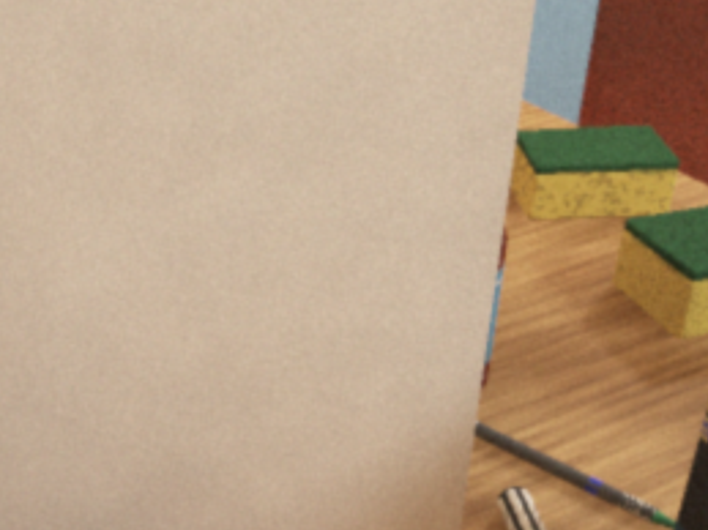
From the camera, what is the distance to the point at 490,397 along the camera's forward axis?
604mm

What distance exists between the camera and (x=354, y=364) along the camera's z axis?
40.1 cm

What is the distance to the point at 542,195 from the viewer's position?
30.11 inches

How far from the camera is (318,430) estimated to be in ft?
1.34

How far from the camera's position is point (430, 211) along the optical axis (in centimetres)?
38.2

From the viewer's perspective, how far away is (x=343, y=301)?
1.270ft

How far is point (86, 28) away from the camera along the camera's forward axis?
318 millimetres
